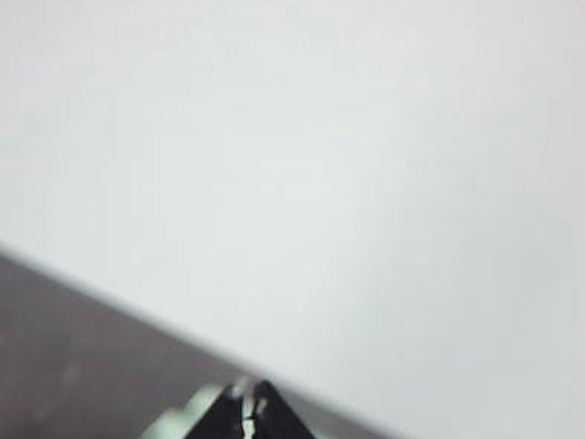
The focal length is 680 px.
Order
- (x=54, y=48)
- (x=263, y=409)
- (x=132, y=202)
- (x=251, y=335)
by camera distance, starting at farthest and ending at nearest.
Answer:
(x=251, y=335)
(x=132, y=202)
(x=54, y=48)
(x=263, y=409)

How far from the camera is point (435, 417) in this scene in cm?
88.7

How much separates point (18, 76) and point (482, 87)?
506mm

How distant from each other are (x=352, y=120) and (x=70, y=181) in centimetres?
31.6

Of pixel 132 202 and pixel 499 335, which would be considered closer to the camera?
pixel 132 202

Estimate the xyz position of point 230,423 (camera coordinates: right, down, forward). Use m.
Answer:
(-0.009, 0.031, 0.101)

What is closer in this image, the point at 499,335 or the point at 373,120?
the point at 373,120

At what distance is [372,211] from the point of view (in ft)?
2.622

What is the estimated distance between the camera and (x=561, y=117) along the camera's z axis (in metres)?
0.825

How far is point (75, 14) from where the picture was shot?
67.7 cm

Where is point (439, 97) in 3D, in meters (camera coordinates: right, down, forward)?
(0.166, -0.137, 0.786)

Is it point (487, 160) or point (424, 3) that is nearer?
point (424, 3)

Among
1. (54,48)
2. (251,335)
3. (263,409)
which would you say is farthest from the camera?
(251,335)

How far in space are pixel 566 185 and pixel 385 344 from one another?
29.0cm

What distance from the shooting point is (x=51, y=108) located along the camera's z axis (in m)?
0.688

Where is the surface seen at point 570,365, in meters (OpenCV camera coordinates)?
(0.366, 0.193, 0.919)

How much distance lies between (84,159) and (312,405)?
15.26 inches

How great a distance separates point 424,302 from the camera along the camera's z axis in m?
0.843

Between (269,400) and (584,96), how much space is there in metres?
0.813

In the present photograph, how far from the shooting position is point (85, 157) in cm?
70.7

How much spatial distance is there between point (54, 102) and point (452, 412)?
62.1 centimetres

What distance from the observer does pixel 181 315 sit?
774 mm

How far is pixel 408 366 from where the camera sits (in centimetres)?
85.9
